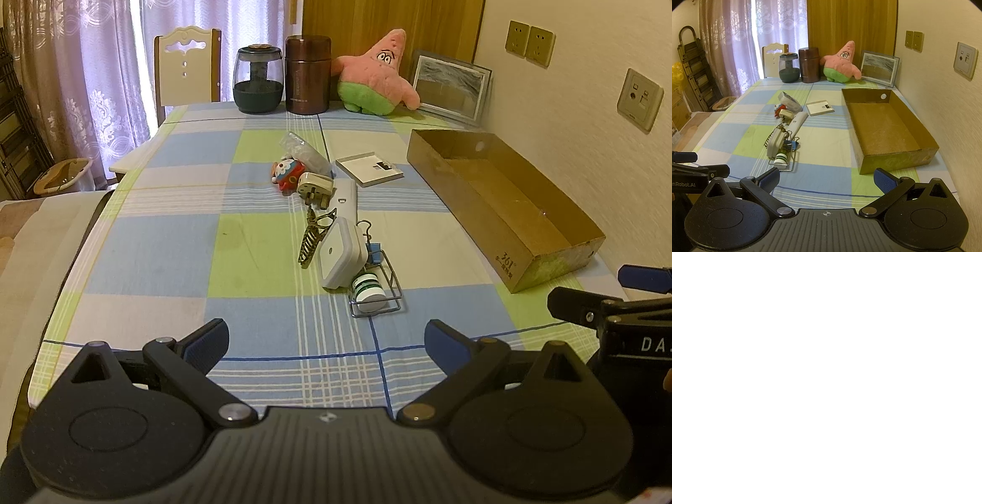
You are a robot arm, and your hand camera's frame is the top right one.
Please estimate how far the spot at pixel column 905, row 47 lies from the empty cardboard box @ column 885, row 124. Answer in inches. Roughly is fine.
Best guess: 18 inches.
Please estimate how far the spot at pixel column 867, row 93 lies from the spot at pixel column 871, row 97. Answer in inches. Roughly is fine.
Best guess: 1 inch.
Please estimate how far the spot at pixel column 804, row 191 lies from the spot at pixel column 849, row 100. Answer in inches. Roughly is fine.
Best guess: 15 inches.
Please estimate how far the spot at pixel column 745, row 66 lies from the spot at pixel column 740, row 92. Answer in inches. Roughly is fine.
Best guess: 17 inches.
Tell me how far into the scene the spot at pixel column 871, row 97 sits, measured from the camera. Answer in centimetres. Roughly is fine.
Roughly 55 centimetres from the viewpoint.
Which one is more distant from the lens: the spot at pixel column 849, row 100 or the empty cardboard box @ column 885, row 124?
The spot at pixel column 849, row 100, I'd say.
